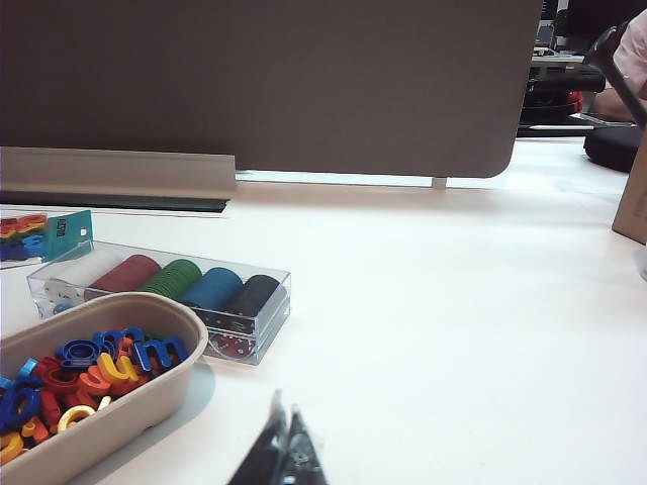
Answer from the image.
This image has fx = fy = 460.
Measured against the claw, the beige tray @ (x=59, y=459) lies left.
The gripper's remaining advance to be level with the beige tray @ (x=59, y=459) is 8 cm.
